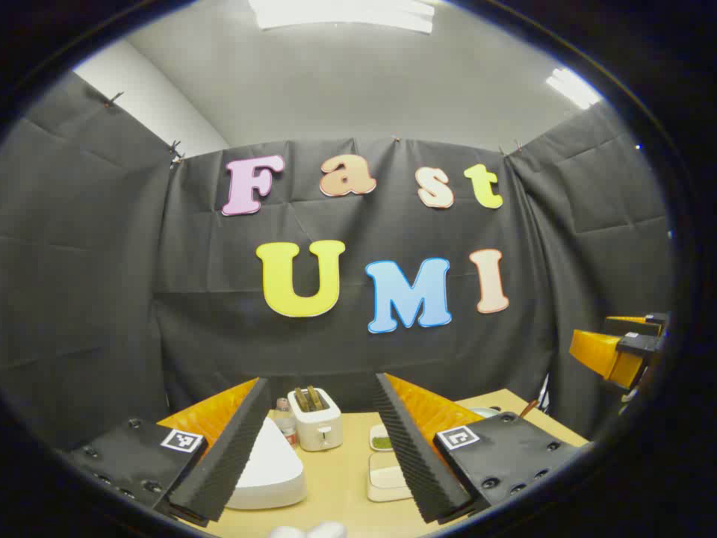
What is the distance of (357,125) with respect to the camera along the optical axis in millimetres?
2107

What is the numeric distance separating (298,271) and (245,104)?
2205 millimetres

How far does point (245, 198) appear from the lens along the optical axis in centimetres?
94.2

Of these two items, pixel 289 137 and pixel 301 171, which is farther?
pixel 289 137

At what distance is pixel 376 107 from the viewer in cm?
182.3

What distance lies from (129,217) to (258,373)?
3.166 ft

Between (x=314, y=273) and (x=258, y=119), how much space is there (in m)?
2.257

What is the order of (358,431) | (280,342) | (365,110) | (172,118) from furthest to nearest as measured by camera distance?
(365,110)
(172,118)
(280,342)
(358,431)

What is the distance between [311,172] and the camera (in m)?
1.004

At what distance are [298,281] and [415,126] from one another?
223.8 centimetres

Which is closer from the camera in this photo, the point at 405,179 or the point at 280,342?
the point at 280,342

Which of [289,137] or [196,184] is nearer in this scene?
[196,184]

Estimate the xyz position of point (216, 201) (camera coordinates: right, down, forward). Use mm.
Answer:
(-647, -365, 924)

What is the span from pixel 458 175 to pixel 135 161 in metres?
1.576

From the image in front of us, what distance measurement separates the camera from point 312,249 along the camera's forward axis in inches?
36.86

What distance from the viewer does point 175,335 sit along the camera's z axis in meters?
0.791

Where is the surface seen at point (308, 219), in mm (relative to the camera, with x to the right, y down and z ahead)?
(-207, -237, 963)

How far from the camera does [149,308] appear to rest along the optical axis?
74.4 centimetres

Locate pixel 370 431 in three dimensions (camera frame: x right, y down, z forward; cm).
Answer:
(7.2, 63.2, 64.8)

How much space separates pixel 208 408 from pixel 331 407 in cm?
65.6

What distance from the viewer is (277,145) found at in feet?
3.340

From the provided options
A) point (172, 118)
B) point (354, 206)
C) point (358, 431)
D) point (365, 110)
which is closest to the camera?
point (358, 431)

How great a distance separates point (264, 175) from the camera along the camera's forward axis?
3.167 ft
